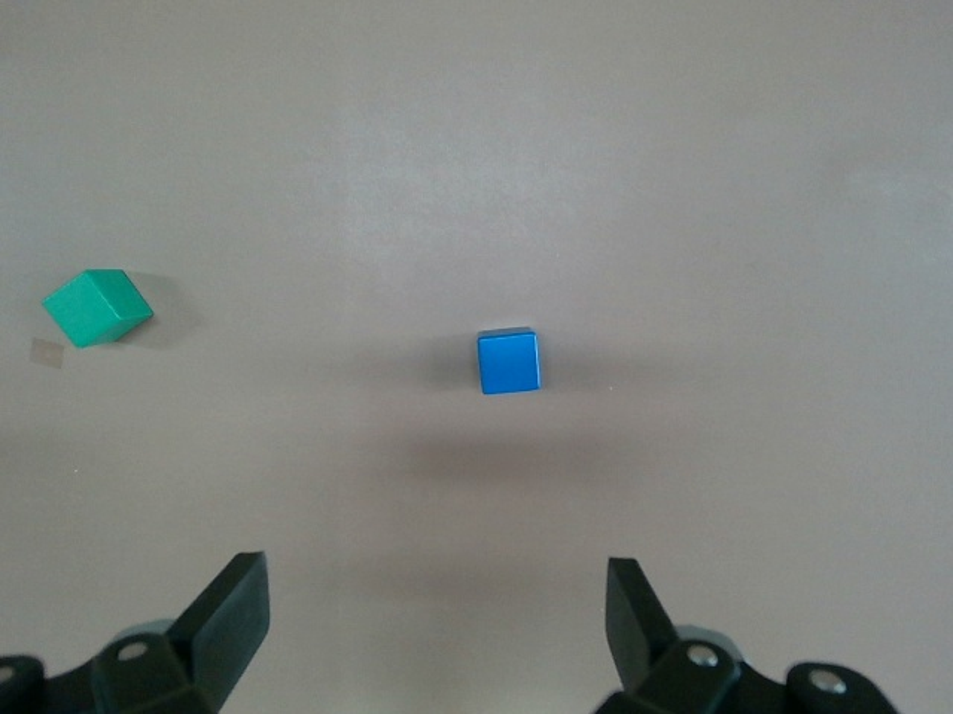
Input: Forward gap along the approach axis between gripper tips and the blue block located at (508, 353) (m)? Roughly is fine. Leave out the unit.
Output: 0.33
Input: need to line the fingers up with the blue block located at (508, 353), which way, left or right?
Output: right
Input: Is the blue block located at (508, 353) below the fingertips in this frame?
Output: no
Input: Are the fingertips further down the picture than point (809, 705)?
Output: no
